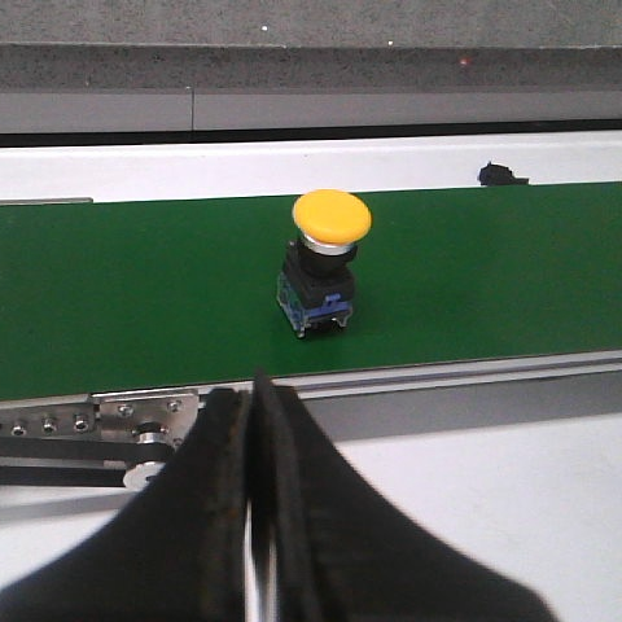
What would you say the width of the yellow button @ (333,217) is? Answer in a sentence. The yellow button @ (333,217) is approximately 3.7 cm in width.
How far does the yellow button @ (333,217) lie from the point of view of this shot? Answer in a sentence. The depth of the yellow button @ (333,217) is 30.2 cm.
